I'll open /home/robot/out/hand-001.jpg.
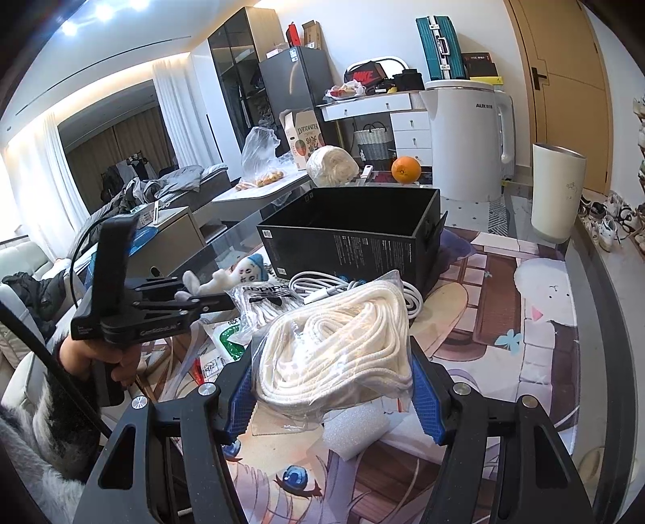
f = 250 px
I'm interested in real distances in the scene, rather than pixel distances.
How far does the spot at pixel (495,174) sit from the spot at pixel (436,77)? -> About 164.4cm
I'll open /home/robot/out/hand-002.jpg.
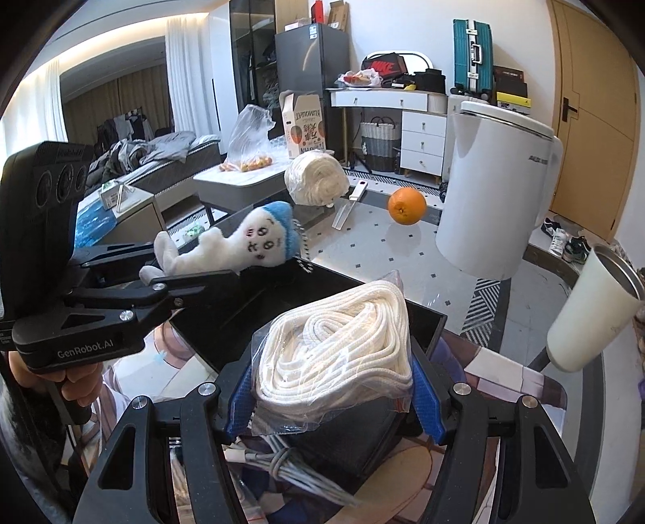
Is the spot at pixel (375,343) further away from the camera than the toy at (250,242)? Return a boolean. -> False
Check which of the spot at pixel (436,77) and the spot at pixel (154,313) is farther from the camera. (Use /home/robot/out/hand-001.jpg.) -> The spot at pixel (436,77)
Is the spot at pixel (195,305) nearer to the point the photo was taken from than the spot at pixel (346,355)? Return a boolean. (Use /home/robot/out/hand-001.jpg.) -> False
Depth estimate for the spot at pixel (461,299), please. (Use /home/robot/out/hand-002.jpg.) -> About 27.0cm
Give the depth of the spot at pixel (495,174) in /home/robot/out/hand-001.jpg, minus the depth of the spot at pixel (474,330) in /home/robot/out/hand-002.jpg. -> 11.2cm
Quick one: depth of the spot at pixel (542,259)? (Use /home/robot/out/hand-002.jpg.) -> About 32.7cm
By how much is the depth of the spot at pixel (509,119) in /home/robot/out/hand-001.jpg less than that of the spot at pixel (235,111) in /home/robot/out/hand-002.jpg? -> 201.9cm
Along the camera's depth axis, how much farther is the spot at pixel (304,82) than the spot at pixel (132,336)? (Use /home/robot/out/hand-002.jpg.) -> About 158.0cm
